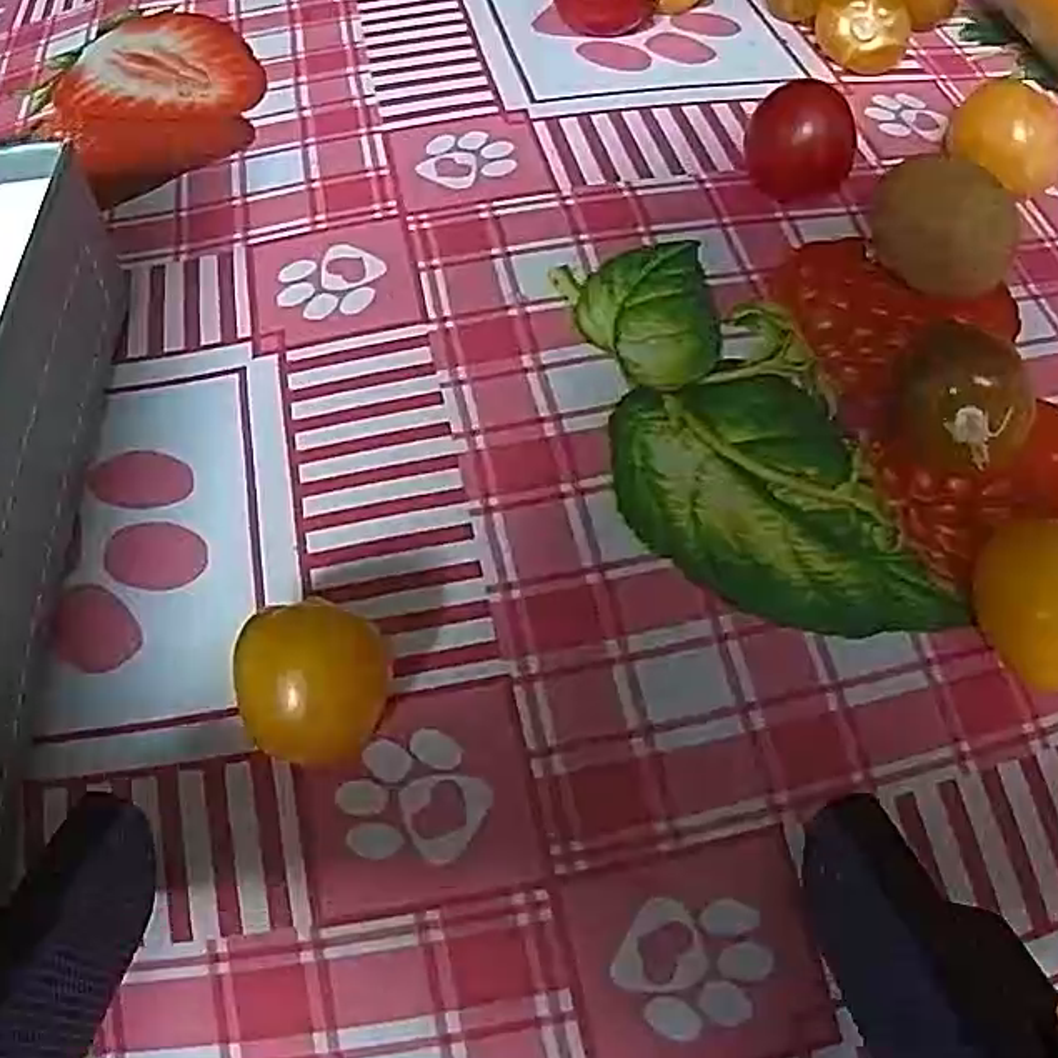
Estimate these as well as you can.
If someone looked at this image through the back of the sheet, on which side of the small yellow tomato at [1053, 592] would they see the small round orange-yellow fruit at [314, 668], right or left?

Right.

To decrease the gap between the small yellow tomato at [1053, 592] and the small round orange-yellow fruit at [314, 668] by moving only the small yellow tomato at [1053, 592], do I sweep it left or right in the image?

Left.

